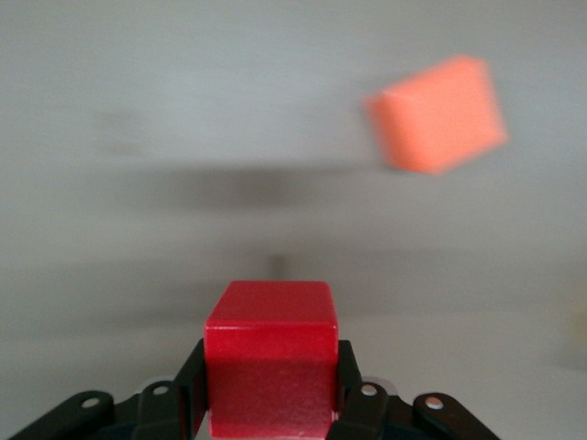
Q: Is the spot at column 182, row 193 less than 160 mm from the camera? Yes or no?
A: no
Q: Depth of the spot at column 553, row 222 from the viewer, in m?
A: 0.269 m
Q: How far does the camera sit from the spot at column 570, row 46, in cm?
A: 23.6 cm
